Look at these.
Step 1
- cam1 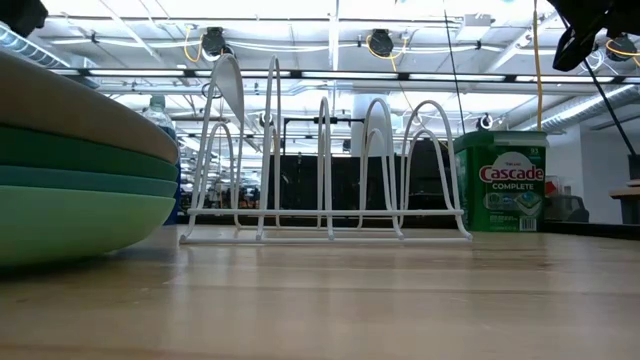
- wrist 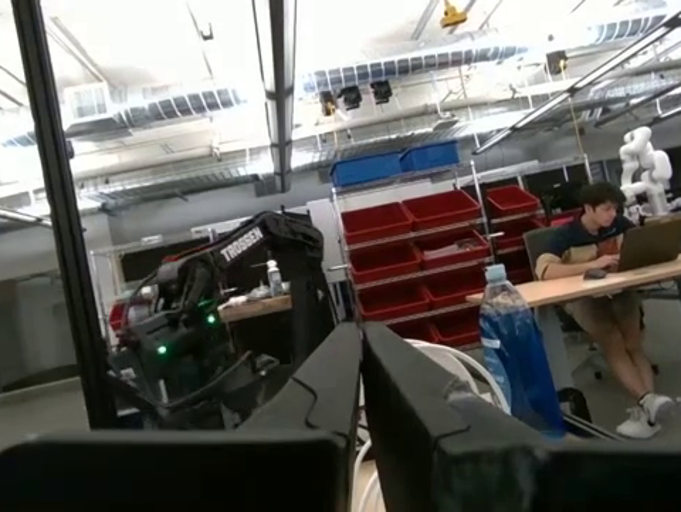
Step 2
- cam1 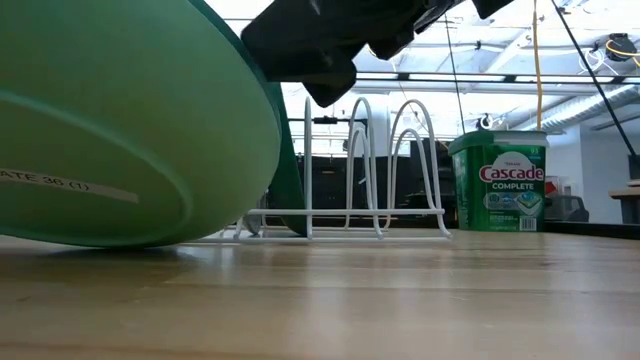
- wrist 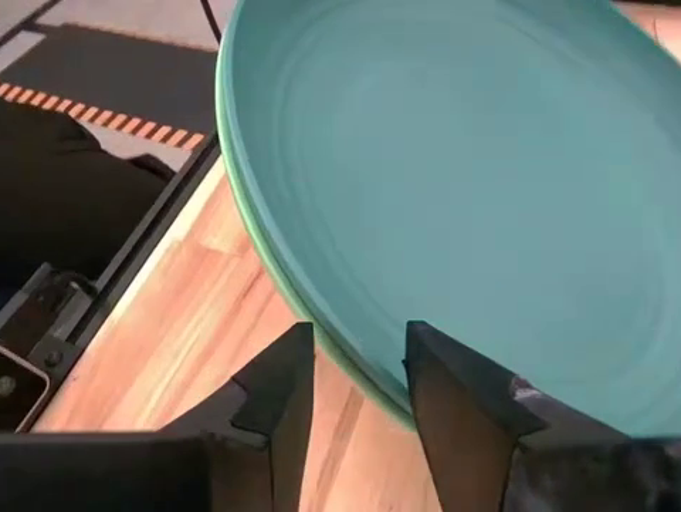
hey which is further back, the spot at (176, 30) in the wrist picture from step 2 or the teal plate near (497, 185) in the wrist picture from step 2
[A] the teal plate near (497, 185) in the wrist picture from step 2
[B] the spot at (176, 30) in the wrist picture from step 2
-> B
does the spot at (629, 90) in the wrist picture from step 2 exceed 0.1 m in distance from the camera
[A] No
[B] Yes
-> B
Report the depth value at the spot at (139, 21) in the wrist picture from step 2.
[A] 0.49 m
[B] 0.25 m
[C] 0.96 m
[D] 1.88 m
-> D
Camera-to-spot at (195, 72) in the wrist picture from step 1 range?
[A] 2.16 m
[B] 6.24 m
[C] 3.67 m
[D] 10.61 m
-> C
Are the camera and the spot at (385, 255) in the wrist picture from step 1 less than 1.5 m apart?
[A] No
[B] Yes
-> A
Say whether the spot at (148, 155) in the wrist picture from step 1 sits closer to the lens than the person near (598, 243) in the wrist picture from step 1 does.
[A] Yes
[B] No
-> B
